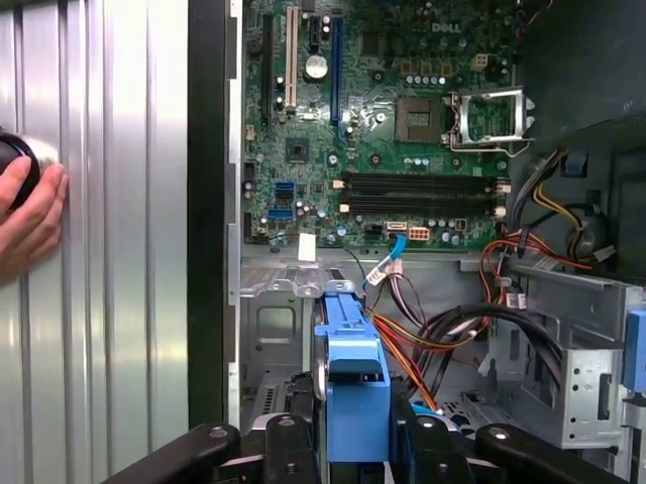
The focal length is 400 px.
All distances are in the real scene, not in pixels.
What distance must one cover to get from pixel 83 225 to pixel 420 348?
32.8 centimetres

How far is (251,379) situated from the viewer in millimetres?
388

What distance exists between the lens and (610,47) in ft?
0.850

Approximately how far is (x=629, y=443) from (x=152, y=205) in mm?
408

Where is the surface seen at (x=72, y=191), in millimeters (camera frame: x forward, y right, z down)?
(375, -237, -53)

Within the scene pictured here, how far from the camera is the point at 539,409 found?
0.319 m

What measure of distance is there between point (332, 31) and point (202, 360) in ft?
0.993

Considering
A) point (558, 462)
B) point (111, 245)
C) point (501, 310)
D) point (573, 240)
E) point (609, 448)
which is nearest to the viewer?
point (558, 462)

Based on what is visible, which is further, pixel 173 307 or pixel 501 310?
pixel 173 307

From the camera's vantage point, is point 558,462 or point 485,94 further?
point 485,94

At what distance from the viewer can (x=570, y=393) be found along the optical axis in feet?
0.776

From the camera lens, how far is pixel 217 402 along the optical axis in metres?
0.215

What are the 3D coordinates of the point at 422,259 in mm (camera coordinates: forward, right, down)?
(387, 96, 12)

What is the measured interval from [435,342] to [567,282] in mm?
106

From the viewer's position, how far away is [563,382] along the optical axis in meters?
0.238

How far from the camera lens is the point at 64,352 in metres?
0.383

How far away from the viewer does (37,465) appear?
38.8cm

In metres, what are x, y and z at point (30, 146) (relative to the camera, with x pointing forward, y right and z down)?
(0.363, -0.268, -0.092)

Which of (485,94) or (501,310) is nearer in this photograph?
(501,310)

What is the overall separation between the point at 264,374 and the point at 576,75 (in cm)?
36.4

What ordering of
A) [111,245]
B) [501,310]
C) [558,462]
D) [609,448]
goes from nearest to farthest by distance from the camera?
[558,462]
[609,448]
[501,310]
[111,245]

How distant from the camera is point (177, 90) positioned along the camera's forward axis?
14.60 inches

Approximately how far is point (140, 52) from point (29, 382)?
13.10 inches
